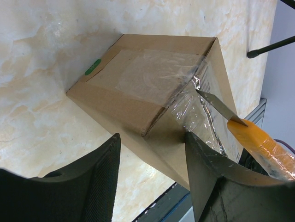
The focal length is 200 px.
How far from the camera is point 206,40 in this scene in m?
0.150

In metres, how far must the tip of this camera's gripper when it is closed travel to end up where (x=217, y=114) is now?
0.057

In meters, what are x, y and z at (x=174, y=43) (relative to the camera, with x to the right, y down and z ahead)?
(0.023, -0.056, 0.164)

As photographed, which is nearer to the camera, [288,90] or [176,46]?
[176,46]

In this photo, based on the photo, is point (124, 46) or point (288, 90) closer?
point (124, 46)

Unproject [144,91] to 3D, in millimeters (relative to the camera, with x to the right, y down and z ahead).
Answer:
(-2, -14, 143)

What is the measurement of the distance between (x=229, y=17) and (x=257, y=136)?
34.2cm

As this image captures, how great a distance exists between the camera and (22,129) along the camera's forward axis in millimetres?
183

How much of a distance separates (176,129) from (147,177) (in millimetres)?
226

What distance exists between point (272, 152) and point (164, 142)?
0.069m

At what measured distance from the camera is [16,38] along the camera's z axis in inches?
6.36

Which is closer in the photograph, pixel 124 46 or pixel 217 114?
pixel 217 114

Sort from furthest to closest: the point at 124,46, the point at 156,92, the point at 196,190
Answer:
the point at 124,46
the point at 156,92
the point at 196,190

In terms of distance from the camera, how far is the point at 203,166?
0.091 meters

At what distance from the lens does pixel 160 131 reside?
0.424 ft

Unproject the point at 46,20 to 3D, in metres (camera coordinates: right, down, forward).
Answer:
(-0.087, -0.077, 0.172)

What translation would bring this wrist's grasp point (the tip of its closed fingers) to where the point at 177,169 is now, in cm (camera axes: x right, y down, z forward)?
(1.9, 2.7, 0.8)

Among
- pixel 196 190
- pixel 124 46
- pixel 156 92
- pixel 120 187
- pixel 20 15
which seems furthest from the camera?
pixel 120 187

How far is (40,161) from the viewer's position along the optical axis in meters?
0.203

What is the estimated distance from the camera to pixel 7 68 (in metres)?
0.163

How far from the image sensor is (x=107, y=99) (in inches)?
6.24

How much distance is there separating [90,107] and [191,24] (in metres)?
0.225

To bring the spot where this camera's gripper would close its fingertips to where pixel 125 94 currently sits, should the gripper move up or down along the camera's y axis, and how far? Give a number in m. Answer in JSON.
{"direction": "up", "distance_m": 0.032}

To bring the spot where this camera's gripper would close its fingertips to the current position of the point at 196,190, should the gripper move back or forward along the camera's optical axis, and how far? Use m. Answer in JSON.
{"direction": "back", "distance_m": 0.046}

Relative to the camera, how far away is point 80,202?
0.063 metres

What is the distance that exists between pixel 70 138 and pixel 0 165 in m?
0.064

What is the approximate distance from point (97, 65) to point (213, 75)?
0.116 meters
